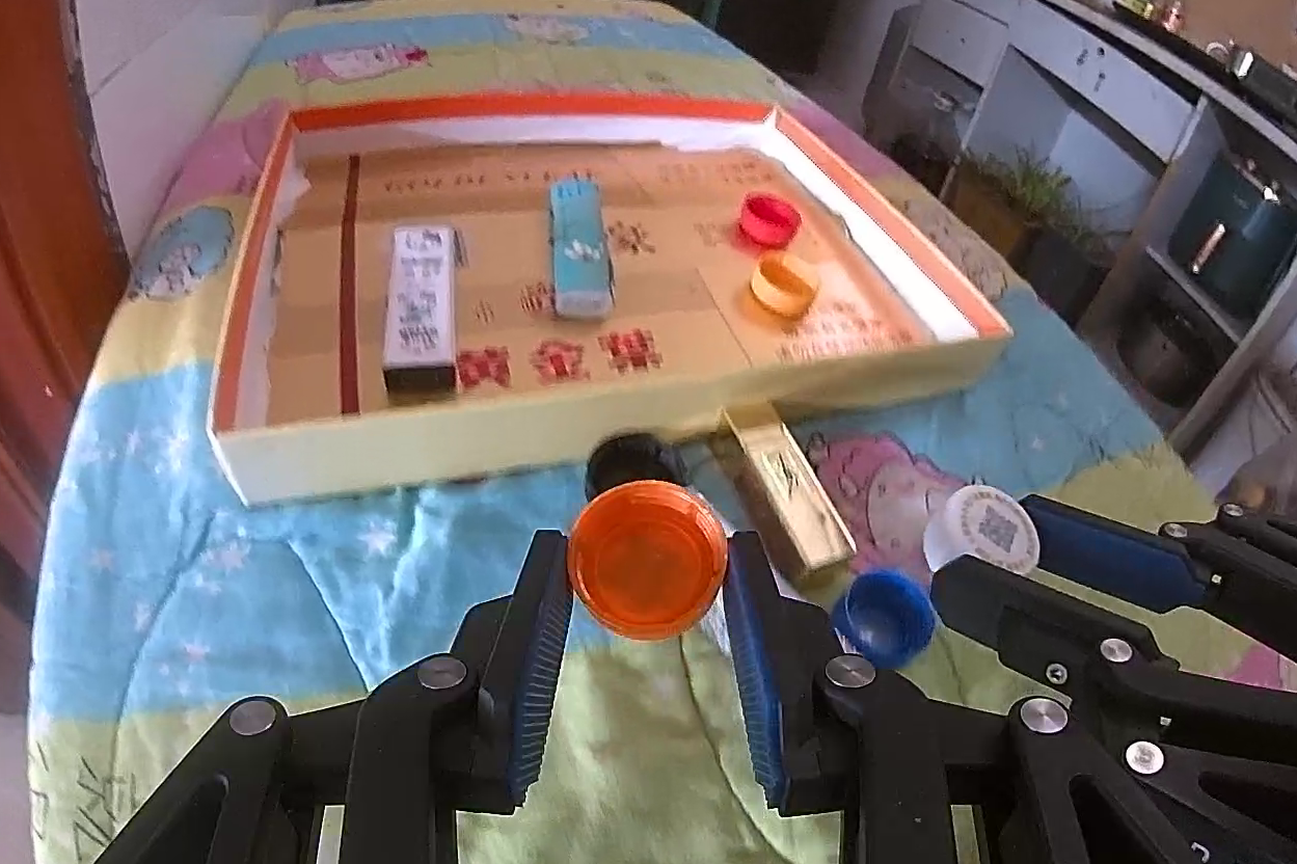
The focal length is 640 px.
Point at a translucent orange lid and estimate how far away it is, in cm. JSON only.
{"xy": [649, 561], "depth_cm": 12.0}
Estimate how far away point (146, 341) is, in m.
0.196
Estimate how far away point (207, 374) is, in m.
0.192
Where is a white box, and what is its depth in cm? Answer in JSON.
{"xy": [423, 306], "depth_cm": 21.7}
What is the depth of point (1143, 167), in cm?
108.8
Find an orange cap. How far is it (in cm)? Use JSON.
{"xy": [786, 286], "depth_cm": 28.5}
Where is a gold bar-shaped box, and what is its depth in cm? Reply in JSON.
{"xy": [789, 493], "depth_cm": 18.8}
